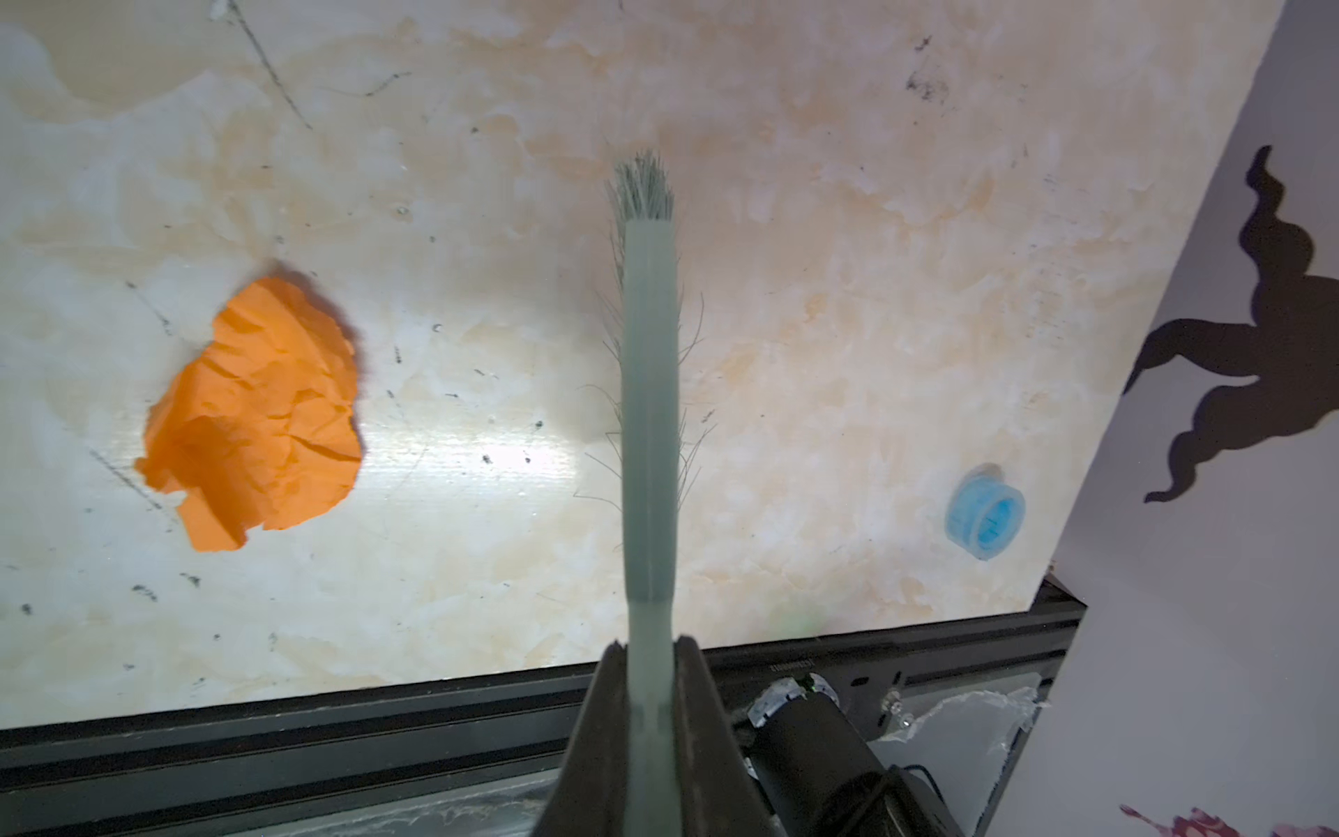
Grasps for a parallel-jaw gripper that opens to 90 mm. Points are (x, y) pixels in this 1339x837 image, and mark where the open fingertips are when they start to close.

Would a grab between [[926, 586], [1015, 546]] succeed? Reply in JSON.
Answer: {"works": false, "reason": "misses"}

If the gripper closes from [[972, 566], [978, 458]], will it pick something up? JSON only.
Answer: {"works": true}

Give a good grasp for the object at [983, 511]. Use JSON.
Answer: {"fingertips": [[950, 559], [1005, 466]]}

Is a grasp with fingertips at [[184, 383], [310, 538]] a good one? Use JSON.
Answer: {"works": false, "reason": "slips"}

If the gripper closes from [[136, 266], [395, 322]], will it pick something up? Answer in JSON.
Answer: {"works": false, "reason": "off_balance"}

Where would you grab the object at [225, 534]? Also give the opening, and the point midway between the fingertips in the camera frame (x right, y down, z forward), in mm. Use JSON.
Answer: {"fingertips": [[132, 363], [384, 400]], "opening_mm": 71, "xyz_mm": [-132, -5, 163]}

